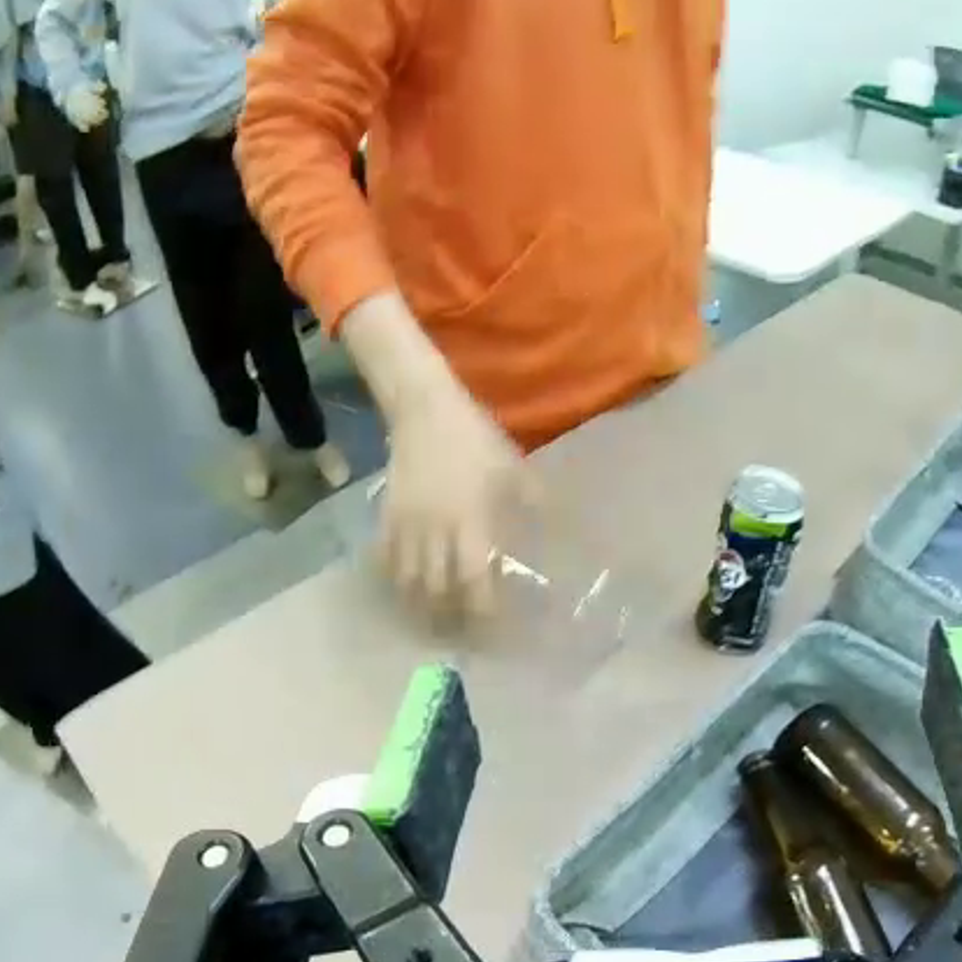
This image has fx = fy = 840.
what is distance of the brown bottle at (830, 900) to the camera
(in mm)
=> 392mm.
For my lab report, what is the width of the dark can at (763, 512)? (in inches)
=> 2.0in.
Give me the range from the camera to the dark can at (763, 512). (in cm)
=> 54.2cm.
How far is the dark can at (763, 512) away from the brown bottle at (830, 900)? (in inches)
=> 9.9in.
